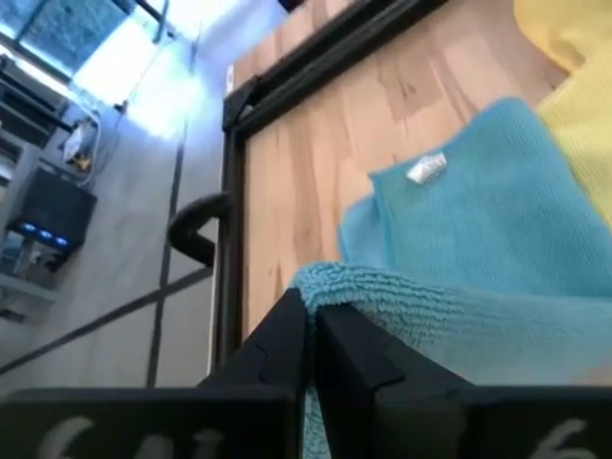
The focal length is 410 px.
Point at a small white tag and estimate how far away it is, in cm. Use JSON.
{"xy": [431, 165], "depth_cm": 30.6}
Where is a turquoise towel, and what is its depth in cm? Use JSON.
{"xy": [496, 228], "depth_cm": 26.4}
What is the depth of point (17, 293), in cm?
302.7
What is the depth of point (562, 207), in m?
0.227
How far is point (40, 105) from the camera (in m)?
3.960
